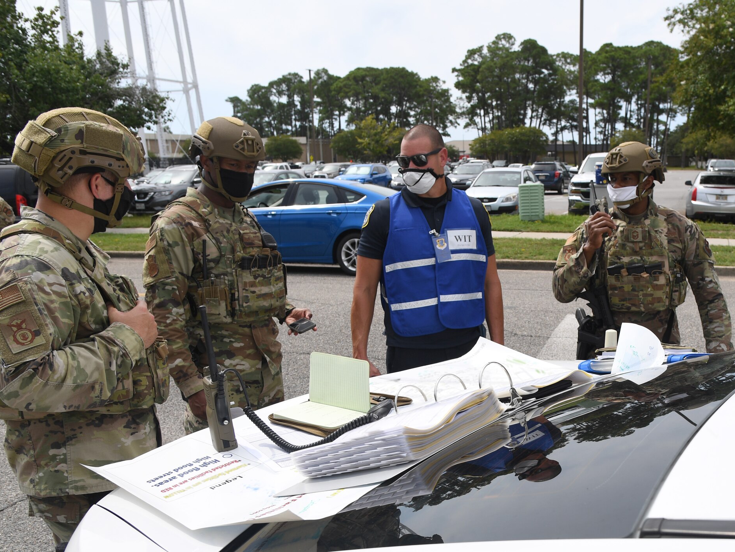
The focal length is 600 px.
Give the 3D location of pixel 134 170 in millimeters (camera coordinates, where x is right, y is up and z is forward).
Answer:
(-818, 372, 2088)

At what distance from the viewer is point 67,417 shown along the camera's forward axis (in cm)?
192

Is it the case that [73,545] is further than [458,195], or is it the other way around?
[458,195]

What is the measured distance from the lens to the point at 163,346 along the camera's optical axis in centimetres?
215

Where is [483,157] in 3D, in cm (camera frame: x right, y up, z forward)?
(1491, 1515, 7691)

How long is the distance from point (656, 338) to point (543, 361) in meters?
0.41

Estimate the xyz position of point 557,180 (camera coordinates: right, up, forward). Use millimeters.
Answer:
(10410, 5234, 32842)

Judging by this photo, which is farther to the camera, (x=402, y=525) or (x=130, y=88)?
(x=130, y=88)

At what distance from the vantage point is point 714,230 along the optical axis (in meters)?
13.7

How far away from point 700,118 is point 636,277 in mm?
19947

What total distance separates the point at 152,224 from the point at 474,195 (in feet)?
51.2

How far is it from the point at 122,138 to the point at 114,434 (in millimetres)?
998

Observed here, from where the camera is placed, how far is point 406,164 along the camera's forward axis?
9.97 feet

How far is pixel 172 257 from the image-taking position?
8.64ft

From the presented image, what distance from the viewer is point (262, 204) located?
10.8 m

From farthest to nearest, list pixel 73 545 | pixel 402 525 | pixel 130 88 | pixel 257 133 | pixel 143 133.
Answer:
1. pixel 143 133
2. pixel 130 88
3. pixel 257 133
4. pixel 73 545
5. pixel 402 525

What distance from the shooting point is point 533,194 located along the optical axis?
51.3 feet

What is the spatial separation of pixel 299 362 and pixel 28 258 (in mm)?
4092

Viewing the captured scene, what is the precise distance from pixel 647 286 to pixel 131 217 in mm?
19244

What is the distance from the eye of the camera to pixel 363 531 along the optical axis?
1.24 metres

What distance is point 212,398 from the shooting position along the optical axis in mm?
1741

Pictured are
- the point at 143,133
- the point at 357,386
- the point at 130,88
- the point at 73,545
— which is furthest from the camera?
the point at 143,133

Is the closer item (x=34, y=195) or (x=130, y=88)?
(x=34, y=195)
